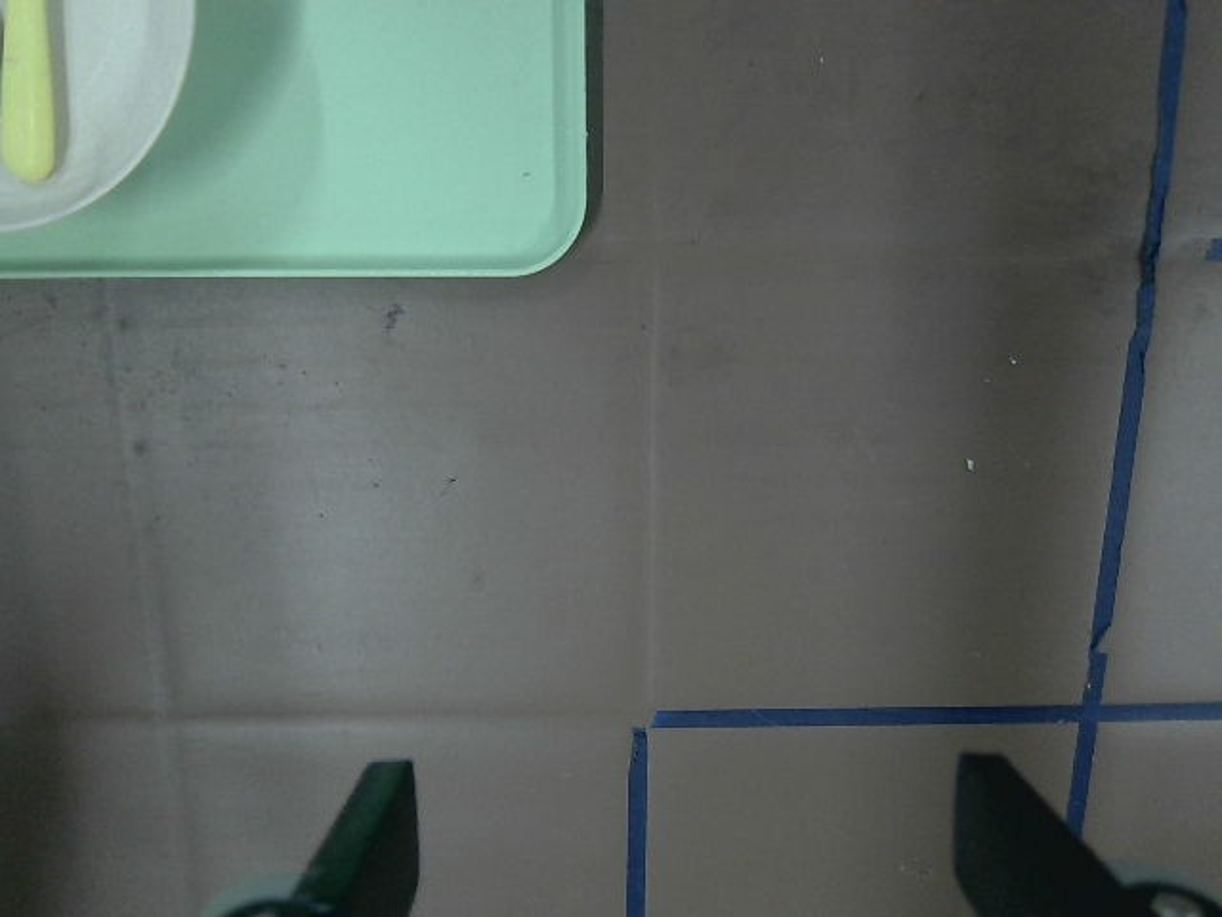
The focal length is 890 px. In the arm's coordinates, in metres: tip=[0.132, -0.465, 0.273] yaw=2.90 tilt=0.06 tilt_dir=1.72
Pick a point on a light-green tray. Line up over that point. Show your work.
Light-green tray: at (350, 138)
Where the gripper would land: (631, 494)
Offset right in the image ≈ -0.120 m
Offset up in the image ≈ 0.163 m
Image right, in the arm's axes = (cos(yaw), sin(yaw)) = (cos(2.90), sin(2.90)) = (-0.971, 0.239)
Image up, in the arm's axes = (-sin(yaw), cos(yaw)) = (-0.239, -0.971)
Move = offset right × image right + offset up × image up = -0.120 × (-0.971, 0.239) + 0.163 × (-0.239, -0.971) = (0.078, -0.187) m
New position = tip + move = (0.132, -0.465) + (0.078, -0.187) = (0.210, -0.652) m
Length of the move = √(0.078² + (-0.187)²) = 0.203 m
Lined up to begin with (within 0.02 m)? 0.203 ≥ 0.02, so no
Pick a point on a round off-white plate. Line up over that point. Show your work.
Round off-white plate: at (121, 52)
Where the gripper would land: (631, 494)
Offset right in the image ≈ -0.214 m
Offset up in the image ≈ 0.201 m
Image right, in the arm's axes = (cos(yaw), sin(yaw)) = (cos(2.90), sin(2.90)) = (-0.971, 0.239)
Image up, in the arm's axes = (-sin(yaw), cos(yaw)) = (-0.239, -0.971)
Move = offset right × image right + offset up × image up = -0.214 × (-0.971, 0.239) + 0.201 × (-0.239, -0.971) = (0.160, -0.246) m
New position = tip + move = (0.132, -0.465) + (0.160, -0.246) = (0.292, -0.711) m
Length of the move = √(0.160² + (-0.246)²) = 0.293 m
Lined up to begin with (within 0.02 m)? 0.293 ≥ 0.02, so no
